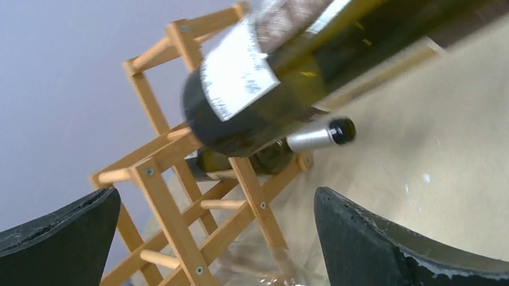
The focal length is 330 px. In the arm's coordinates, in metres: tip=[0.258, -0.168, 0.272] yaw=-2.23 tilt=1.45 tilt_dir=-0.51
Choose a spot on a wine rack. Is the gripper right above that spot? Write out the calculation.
Wine rack: at (139, 168)
Where the gripper would land: (444, 263)
Gap right in the image: about -0.130 m
Gap up in the image: about 0.066 m
Image right, in the arm's axes = (cos(yaw), sin(yaw)) = (cos(-2.23), sin(-2.23)) = (-0.612, -0.790)
Image up, in the arm's axes = (-sin(yaw), cos(yaw)) = (0.790, -0.612)
Move = gap right * image right + gap up * image up = -0.130 * (-0.612, -0.790) + 0.066 * (0.790, -0.612) = (0.132, 0.062) m
Goal = tip + move = (0.258, -0.168) + (0.132, 0.062) = (0.390, -0.106) m
Length of the move = sqrt(0.132^2 + 0.062^2) = 0.146 m
Lined up (within 0.02 m)? 0.146 >= 0.02, so no
